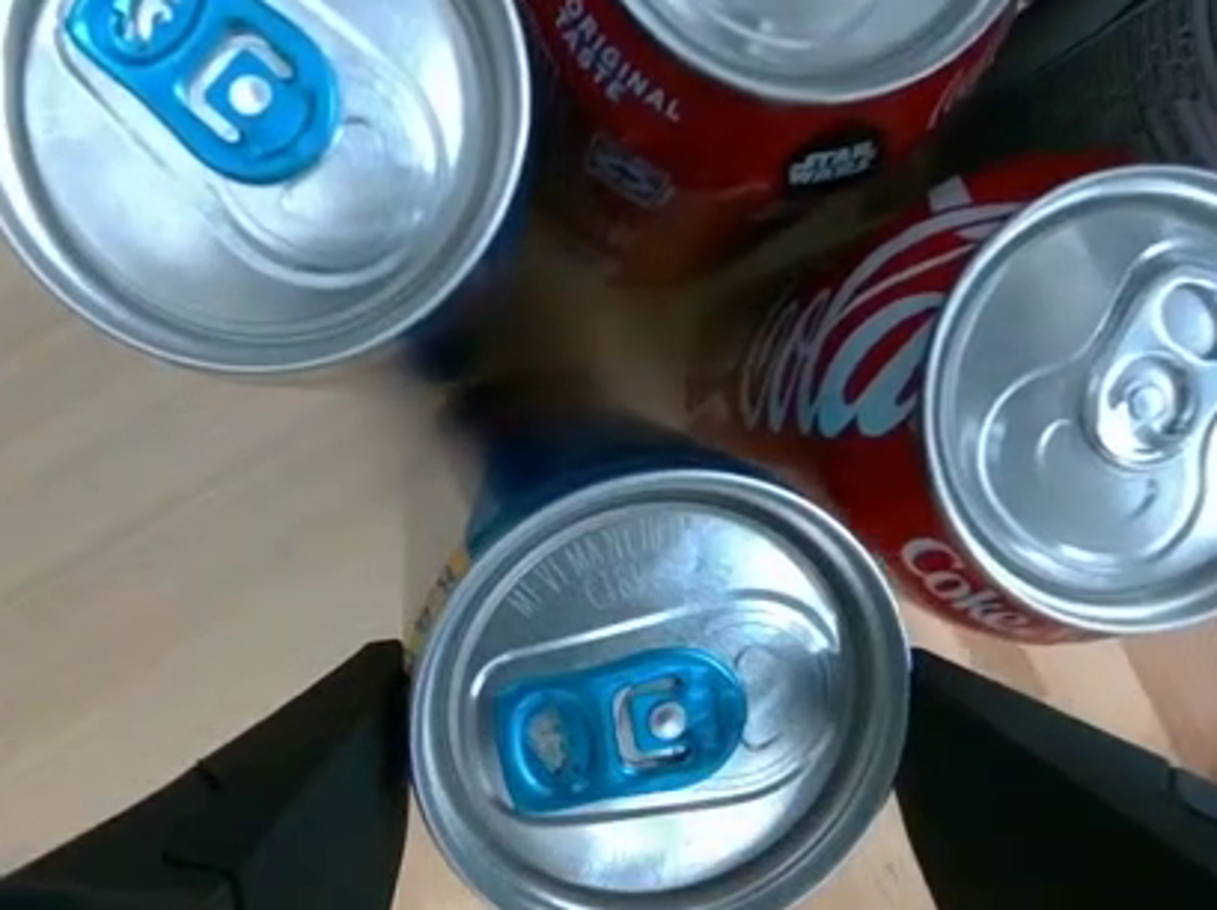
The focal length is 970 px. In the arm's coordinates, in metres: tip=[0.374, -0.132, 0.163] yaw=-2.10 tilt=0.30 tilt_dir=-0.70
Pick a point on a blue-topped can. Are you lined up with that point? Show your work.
Blue-topped can: pixel (662, 646)
Where the gripper would land: (675, 681)
Offset right in the image ≈ -0.004 m
Offset up in the image ≈ 0.006 m
Image right, in the arm's axes = (cos(yaw), sin(yaw)) = (cos(-2.10), sin(-2.10)) = (-0.505, -0.863)
Image up, in the arm's axes = (-sin(yaw), cos(yaw)) = (0.863, -0.505)
Move = offset right × image right + offset up × image up = -0.004 × (-0.505, -0.863) + 0.006 × (0.863, -0.505) = (0.007, 0.000) m
Target = tip + move = (0.374, -0.132) + (0.007, 0.000) = (0.381, -0.132) m
Distance to move = √(0.007² + 0.000²) = 0.007 m
Lined up (within 0.02 m)? 0.007 < 0.02, so yes
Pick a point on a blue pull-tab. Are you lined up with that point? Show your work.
Blue pull-tab: pixel (614, 730)
Where the gripper would land: (675, 681)
Offset right in the image ≈ -0.008 m
Offset up in the image ≈ -0.002 m
Image right, in the arm's axes = (cos(yaw), sin(yaw)) = (cos(-2.10), sin(-2.10)) = (-0.505, -0.863)
Image up, in the arm's axes = (-sin(yaw), cos(yaw)) = (0.863, -0.505)
Move = offset right × image right + offset up × image up = -0.008 × (-0.505, -0.863) + (-0.002) × (0.863, -0.505) = (0.002, 0.008) m
Target = tip + move = (0.374, -0.132) + (0.002, 0.008) = (0.376, -0.124) m
Distance to move = √(0.002² + 0.008²) = 0.008 m
Lined up (within 0.02 m)? 0.008 < 0.02, so yes
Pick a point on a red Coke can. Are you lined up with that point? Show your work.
Red Coke can: pixel (748, 90)
Where the gripper would land: (675, 681)
Offset right in the image ≈ 0.007 m
Offset up in the image ≈ 0.065 m
Image right, in the arm's axes = (cos(yaw), sin(yaw)) = (cos(-2.10), sin(-2.10)) = (-0.505, -0.863)
Image up, in the arm's axes = (-sin(yaw), cos(yaw)) = (0.863, -0.505)
Move = offset right × image right + offset up × image up = 0.007 × (-0.505, -0.863) + 0.065 × (0.863, -0.505) = (0.053, -0.039) m
Target = tip + move = (0.374, -0.132) + (0.053, -0.039) = (0.427, -0.171) m
Distance to move = √(0.053² + (-0.039)²) = 0.066 m
Lined up (within 0.02 m)? 0.066 ≥ 0.02, so no
